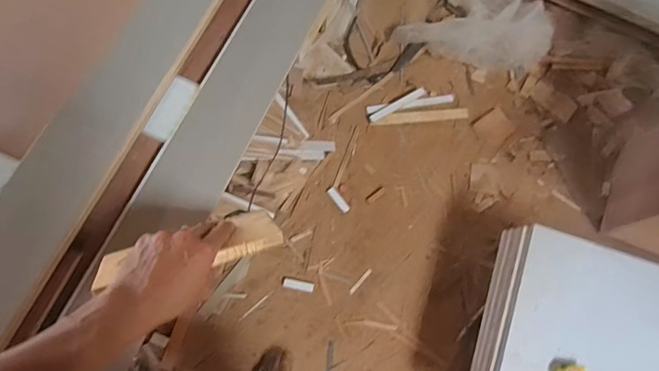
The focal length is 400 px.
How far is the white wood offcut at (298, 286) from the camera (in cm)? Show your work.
Edge pixels: (282, 282), (314, 288)
Actual size ≈ 10.9 cm
Size in pixels = √((314 − 282)² + (288 − 282)²) = 33 px
Depth = focal length × actual size / size in pixels = 400 × 10.9 / 33 = 132.1 cm
